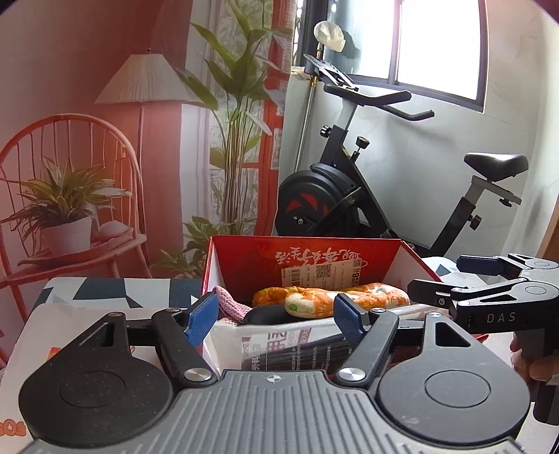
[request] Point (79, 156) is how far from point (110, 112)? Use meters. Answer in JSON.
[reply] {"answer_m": 0.123}
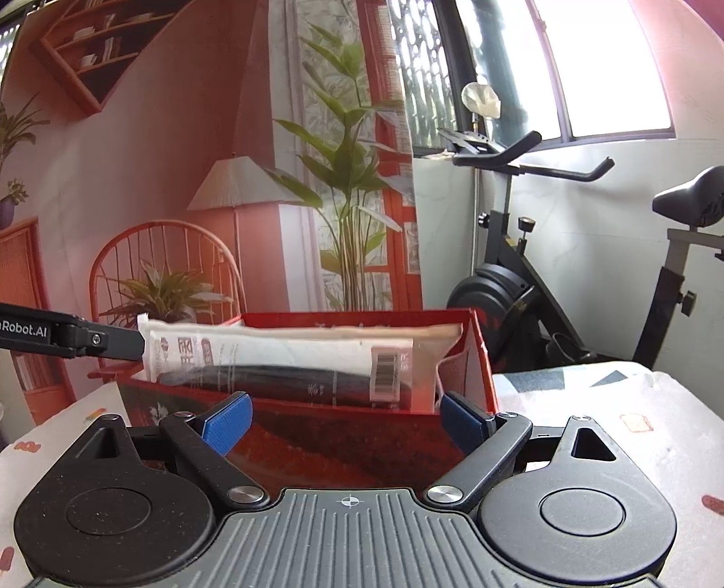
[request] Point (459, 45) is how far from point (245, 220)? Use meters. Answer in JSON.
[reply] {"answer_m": 1.550}
